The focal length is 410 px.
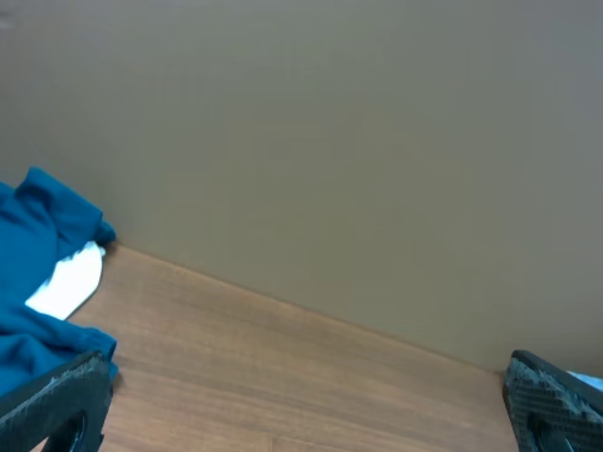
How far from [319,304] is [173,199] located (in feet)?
0.911

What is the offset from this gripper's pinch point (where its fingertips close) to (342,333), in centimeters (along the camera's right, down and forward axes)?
(6.3, 13.4, 54.3)

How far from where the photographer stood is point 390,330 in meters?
0.684

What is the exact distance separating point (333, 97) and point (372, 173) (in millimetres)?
120

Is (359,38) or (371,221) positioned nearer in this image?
(359,38)

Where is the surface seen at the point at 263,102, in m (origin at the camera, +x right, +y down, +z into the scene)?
(-0.050, -0.163, 0.539)

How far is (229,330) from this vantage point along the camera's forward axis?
521mm

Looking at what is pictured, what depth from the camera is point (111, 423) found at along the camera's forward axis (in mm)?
331

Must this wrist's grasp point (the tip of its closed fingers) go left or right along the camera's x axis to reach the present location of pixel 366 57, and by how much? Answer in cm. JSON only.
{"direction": "right", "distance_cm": 8.2}

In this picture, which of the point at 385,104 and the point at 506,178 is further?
the point at 506,178

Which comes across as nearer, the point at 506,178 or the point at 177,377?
the point at 177,377

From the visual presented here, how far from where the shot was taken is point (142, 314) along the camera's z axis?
481 mm

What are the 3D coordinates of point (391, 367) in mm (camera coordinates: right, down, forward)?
(133, 210, 599)

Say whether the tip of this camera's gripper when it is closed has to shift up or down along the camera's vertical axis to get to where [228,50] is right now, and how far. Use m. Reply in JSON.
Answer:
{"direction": "up", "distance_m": 0.254}

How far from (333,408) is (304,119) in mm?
363

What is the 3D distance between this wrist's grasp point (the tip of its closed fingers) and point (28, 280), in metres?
0.446

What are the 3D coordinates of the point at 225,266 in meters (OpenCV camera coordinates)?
(-0.116, 0.063, 0.627)

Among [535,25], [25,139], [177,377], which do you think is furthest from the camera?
[25,139]

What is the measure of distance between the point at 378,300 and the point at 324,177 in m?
0.226

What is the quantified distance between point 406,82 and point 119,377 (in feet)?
1.561

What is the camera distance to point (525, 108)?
1.797ft

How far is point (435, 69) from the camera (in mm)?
528

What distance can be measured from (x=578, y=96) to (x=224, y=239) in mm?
534

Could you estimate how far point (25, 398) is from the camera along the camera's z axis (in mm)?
70

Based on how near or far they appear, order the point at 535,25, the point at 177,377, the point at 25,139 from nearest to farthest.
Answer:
the point at 177,377
the point at 535,25
the point at 25,139

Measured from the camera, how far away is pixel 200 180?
0.576 meters

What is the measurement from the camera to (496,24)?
0.506 m
